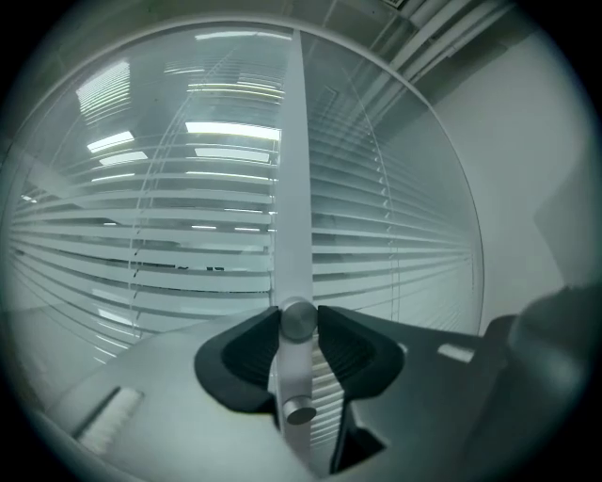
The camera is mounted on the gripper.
range the point at (169, 217) to the white frame post @ (293, 170) - 12.8 cm
the point at (351, 361) z-depth - 6.1 cm
farther of the white frame post @ (293, 170) and the point at (275, 309) - the white frame post @ (293, 170)
